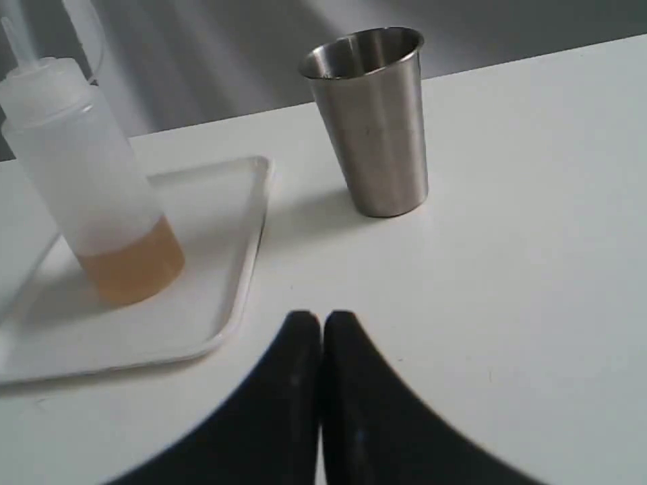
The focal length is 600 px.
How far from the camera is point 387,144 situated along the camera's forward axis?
41.9 centimetres

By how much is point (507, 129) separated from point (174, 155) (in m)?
0.352

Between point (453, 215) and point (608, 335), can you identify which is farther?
point (453, 215)

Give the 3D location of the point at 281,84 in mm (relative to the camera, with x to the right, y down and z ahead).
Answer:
(-72, -270, 1024)

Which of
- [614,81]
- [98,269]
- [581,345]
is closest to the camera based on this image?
[581,345]

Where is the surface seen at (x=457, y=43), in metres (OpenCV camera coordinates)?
(0.213, -0.316, 0.954)

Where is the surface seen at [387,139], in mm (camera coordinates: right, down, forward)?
(44, -71, 415)

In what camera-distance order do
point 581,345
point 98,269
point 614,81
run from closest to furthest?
point 581,345, point 98,269, point 614,81

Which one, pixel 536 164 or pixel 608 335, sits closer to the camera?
pixel 608 335

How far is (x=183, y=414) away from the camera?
347 millimetres

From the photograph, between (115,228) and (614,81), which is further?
(614,81)

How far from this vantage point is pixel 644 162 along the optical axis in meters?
0.448

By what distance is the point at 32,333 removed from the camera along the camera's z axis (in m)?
0.441

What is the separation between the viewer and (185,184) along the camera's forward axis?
59.8 centimetres

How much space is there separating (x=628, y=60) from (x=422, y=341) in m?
0.404

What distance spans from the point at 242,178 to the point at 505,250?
0.909 feet

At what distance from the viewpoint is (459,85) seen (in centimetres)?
63.3

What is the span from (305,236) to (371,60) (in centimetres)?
14.3

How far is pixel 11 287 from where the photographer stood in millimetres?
505

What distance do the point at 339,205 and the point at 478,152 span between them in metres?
0.129

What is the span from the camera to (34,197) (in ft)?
2.120

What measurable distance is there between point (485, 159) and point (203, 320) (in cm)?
26.4

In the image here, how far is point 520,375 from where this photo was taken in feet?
1.053
